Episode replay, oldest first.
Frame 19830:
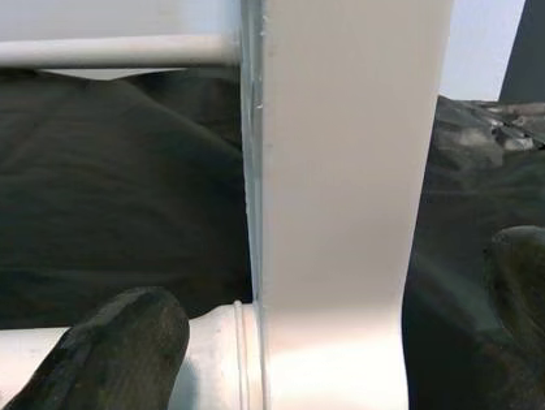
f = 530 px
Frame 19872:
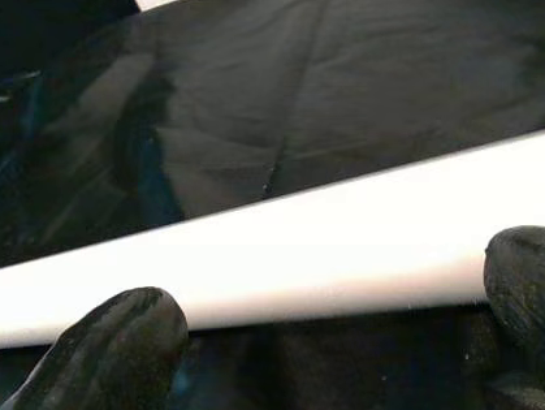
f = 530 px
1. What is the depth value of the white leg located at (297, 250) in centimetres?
approx. 12.5 centimeters
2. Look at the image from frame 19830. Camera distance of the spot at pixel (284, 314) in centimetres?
approx. 12.6 centimeters
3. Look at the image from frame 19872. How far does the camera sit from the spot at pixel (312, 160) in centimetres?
approx. 19.7 centimeters
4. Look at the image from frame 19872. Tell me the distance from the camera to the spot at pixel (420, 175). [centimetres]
approx. 12.1 centimeters
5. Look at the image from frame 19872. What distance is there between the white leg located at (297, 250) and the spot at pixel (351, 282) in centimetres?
approx. 1.5 centimeters
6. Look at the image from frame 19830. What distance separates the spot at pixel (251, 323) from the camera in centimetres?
approx. 13.4 centimeters
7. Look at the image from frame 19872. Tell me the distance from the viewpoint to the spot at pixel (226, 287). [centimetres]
approx. 13.2 centimeters
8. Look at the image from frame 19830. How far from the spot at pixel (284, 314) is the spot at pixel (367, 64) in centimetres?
approx. 6.1 centimeters
